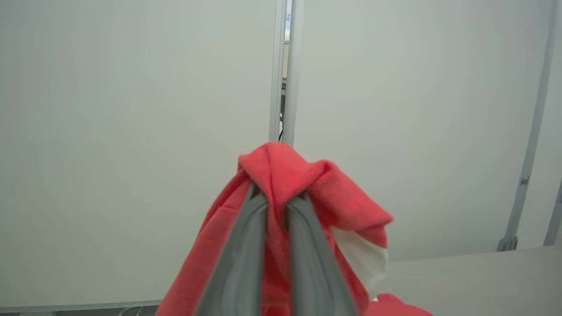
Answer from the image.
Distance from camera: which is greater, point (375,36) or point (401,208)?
Point (401,208).
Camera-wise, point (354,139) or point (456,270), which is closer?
Point (456,270).
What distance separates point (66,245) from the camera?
58.2 centimetres.
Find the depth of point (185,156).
60.4 centimetres.
